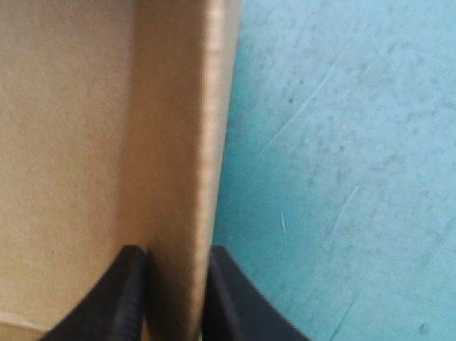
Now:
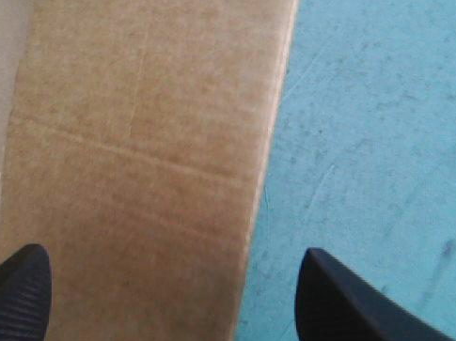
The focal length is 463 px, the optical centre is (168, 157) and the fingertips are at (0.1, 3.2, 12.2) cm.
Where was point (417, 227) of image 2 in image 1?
out of view
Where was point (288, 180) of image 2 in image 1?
[306, 204]
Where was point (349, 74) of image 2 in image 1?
[373, 82]
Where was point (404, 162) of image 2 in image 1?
[443, 181]
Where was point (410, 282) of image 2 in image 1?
[455, 320]
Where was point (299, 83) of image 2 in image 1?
[315, 94]
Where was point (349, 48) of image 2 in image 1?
[372, 51]
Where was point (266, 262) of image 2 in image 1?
[285, 294]
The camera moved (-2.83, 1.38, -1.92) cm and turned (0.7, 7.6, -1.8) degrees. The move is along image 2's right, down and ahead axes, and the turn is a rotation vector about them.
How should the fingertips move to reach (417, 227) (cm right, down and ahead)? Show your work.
Match in image 1: out of view, so can't triangulate
Depth by eye ≈ 23.9 cm
Right of the camera ≈ 12.7 cm
Down from the camera ≈ 3.6 cm
From the fingertips = (right, down, depth) - fingertips = (12.7, 3.6, 23.9) - (0.1, 3.2, 12.2) = (12.6, 0.4, 11.7) cm
Is that point where the fingertips would close? no
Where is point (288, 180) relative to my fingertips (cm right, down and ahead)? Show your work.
Match in image 1: (306, 204)
Lens distortion: small
Without the rotation = (306, 204) rotated by (-0.7, -7.6, 1.8) degrees = (240, 211)
Shift in x = 240 - 288 = -48 px
Pixels from centre = 240 - 168 = 72 px
Depth = (focal length · move right - pixels from centre · move ahead) / shift = (463 · (-2.83) - 72 · (-1.92)) / (-48) = (-1310.29 - (-138.24)) / (-48) = -1172.05 / (-48) = 24.4 cm
Right of the camera = (x - centre x) · depth / focal length = (288 - 168) · 24.4 / 463 = 6.3 cm
Down from the camera = (y - centre y) · depth / focal length = (180 - 157) · 24.4 / 463 = 1.2 cm
From the fingertips = (right, down, depth) - fingertips = (6.3, 1.2, 24.4) - (0.1, 3.2, 12.2) = (6.2, -2.0, 12.2) cm
Is that point where the fingertips would close? no
